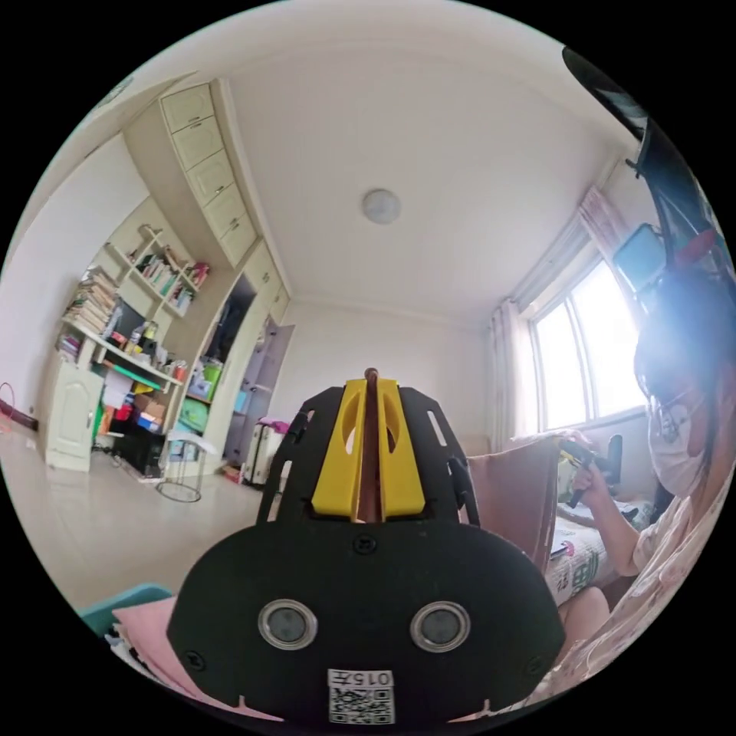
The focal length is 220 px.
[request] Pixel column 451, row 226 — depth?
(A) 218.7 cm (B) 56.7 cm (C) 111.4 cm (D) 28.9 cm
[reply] (A)
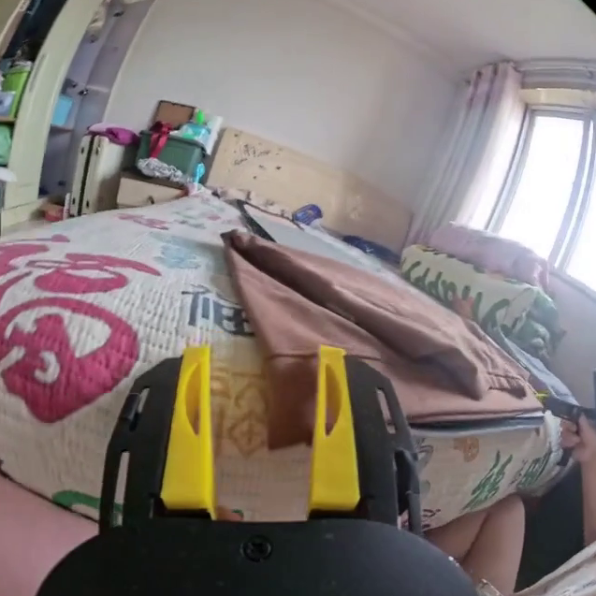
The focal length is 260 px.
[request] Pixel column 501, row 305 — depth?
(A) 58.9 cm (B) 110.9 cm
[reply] (B)
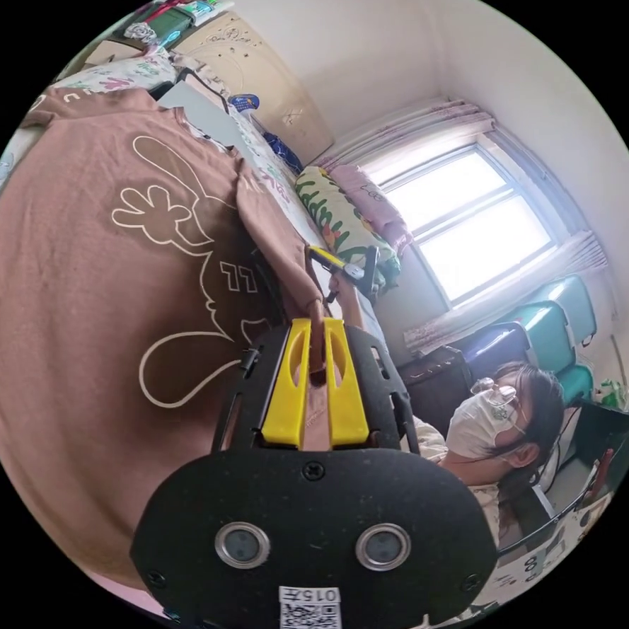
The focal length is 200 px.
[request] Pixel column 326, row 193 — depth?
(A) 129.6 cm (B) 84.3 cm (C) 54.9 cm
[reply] (A)
